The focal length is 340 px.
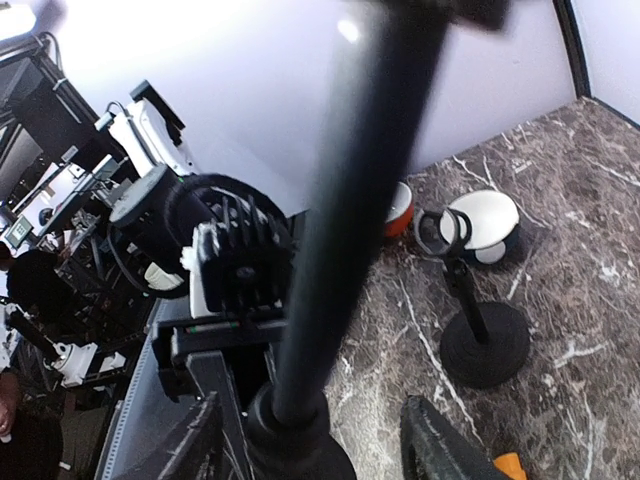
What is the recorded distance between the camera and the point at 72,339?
235.7 cm

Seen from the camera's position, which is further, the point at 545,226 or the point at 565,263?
the point at 545,226

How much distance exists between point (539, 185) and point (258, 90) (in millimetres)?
550

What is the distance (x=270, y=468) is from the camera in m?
0.087

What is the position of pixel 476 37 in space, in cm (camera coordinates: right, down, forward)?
(32.9, -40.3, 54.3)

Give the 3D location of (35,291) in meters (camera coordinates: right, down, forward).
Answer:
(-2.187, 0.401, 2.100)

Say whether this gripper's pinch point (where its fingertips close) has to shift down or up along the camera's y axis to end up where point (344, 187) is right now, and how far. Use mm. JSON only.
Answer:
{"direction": "up", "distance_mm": 57}

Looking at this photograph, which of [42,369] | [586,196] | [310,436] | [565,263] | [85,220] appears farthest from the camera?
[85,220]

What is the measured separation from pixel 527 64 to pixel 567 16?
0.148 m

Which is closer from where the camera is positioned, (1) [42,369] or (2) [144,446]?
(2) [144,446]

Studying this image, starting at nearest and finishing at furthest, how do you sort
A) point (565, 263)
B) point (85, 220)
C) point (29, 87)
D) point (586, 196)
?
1. point (565, 263)
2. point (586, 196)
3. point (29, 87)
4. point (85, 220)

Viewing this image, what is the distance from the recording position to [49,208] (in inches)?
118.00

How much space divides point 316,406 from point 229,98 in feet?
2.265

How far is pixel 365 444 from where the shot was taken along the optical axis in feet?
1.177

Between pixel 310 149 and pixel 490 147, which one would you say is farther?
pixel 310 149

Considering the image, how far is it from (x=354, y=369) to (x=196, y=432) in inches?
16.09

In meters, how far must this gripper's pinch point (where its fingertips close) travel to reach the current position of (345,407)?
0.360

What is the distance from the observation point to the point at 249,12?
0.537 metres

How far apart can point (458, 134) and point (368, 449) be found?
636mm

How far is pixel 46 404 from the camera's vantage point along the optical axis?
91.17 inches

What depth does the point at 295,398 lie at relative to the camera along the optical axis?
64 mm

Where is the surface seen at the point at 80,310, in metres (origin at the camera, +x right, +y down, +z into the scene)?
(-2.178, 0.657, 2.701)

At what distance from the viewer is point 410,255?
0.537 metres

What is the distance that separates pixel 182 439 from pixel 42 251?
3192mm

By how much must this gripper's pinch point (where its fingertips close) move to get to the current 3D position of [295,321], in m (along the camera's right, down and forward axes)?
(-0.003, -0.039, -0.041)

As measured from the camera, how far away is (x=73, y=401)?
210.3 cm

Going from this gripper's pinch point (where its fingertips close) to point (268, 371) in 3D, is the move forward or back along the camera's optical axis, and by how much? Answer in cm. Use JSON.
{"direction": "forward", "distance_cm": 8.3}
